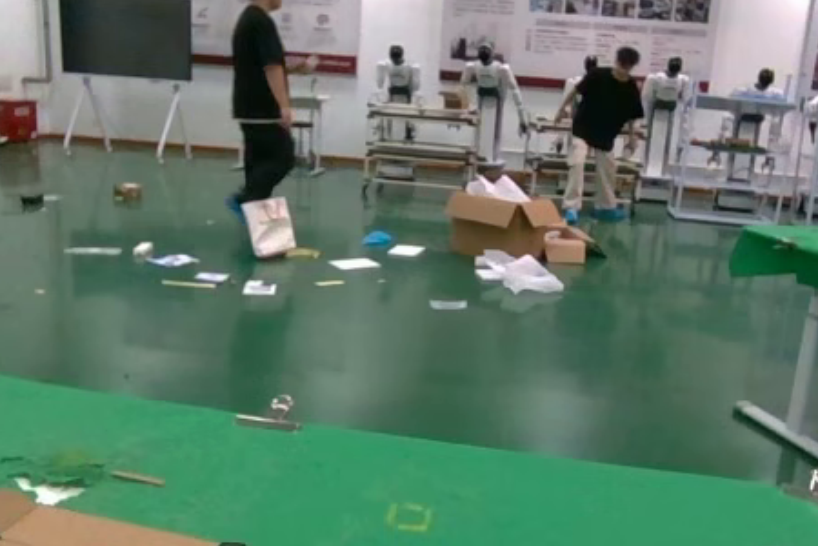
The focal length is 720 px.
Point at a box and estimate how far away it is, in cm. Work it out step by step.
Position in the image: (486, 222)
Edge pixels: (452, 222), (548, 231)
Size in the image = √((548 − 452)² + (231 − 222)²) = 96 px
True size ≈ 58.5 cm
Distance from the camera = focal length × true size ÷ size in the image = 720 × 58.5 ÷ 96 = 438.8 cm
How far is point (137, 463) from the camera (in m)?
0.710
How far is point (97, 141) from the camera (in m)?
6.968
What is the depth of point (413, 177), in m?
6.627
